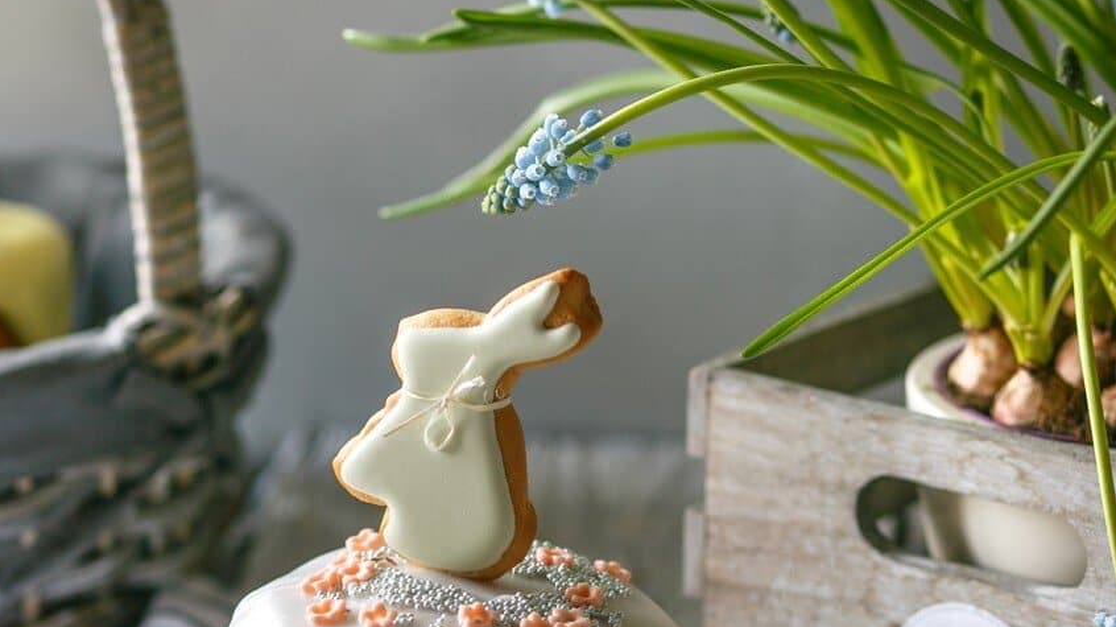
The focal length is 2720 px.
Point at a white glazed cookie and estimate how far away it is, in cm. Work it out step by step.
Pixel: (463, 427)
Edges: (406, 556), (554, 272)
Span in pixels = sqrt((554 - 406)^2 + (556 - 272)^2) = 320 px
Actual span ≈ 7.4 cm
Depth = focal length * actual span / span in pixels = 2720 * 7.4 / 320 = 62.9 cm
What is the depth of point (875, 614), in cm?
70.2
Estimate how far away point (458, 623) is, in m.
0.615
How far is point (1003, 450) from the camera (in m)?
0.665
